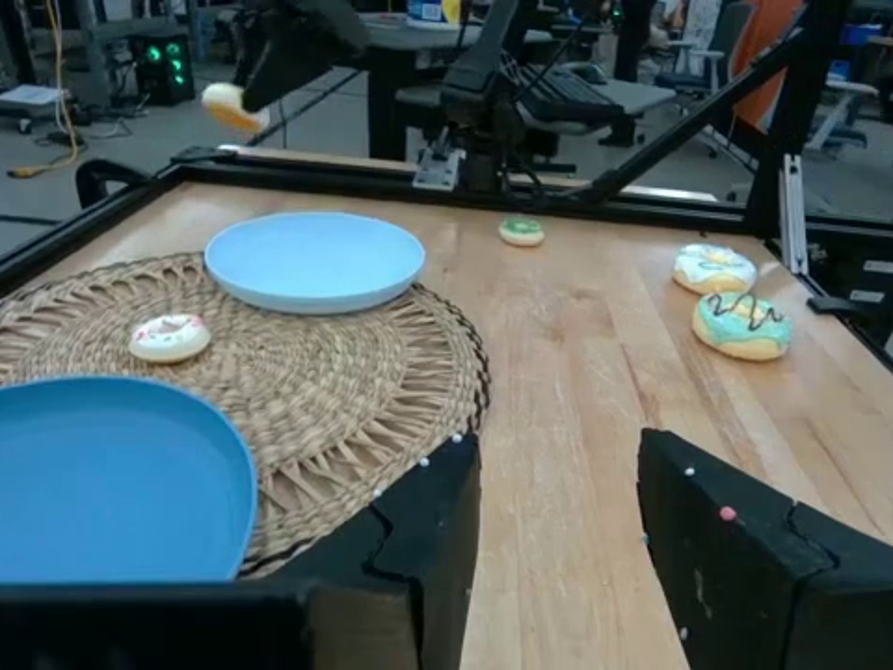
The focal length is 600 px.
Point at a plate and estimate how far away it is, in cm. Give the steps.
Pixel: (313, 261)
Endpoints: (207, 263), (423, 263)
Size in pixels = 423 − 207 = 216 px
Actual size ≈ 17.8 cm
Distance from the camera = focal length × actual size / size in pixels = 600 × 17.8 / 216 = 49.4 cm
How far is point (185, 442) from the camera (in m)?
0.308
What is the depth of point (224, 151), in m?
0.776
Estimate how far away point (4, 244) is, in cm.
221.7
